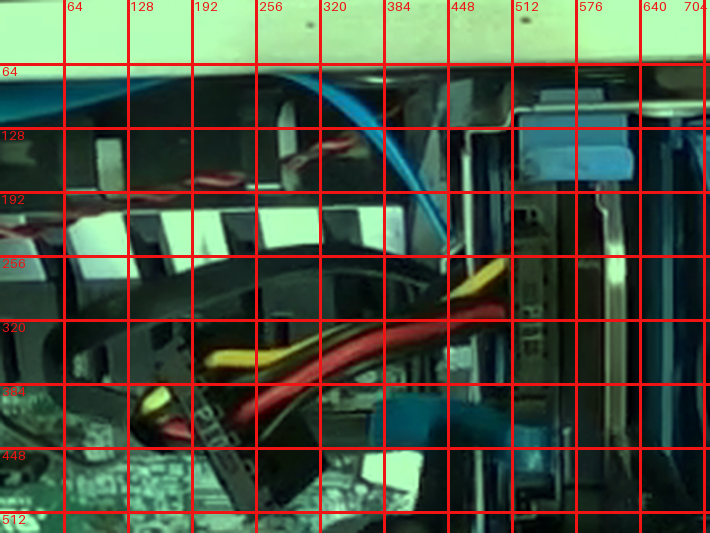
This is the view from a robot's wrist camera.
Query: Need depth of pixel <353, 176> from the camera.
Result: 21.2 cm.
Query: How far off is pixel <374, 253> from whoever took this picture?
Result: 21.8 cm.
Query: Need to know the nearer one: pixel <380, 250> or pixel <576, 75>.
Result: Pixel <576, 75>.
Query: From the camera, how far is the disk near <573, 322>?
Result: 16.5 cm.
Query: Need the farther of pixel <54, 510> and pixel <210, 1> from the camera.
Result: Pixel <54, 510>.
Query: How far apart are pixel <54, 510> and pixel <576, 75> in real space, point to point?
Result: 24.9 cm.
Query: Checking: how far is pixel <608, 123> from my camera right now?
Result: 15.0 cm.
